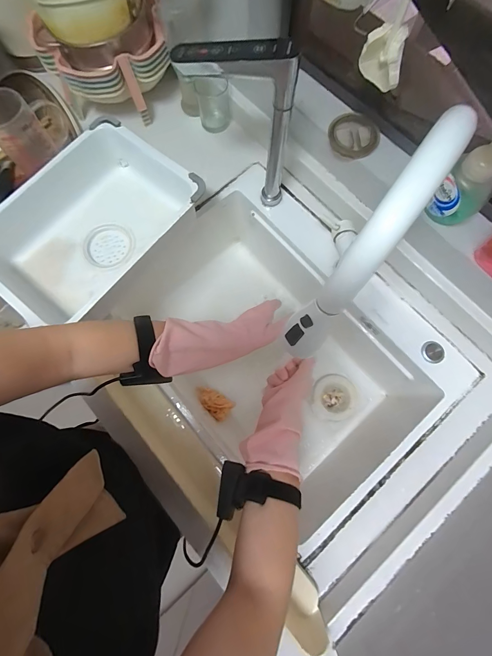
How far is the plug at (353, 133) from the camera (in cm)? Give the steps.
Opposite edges: (327, 135), (380, 135)
Physical size: about 8.7 cm
Apparent size = 380 - 327 = 53 px
Focal length: about 300 px
Distance = focal length * physical size / apparent size = 300 * 8.7 / 53 = 49.2 cm
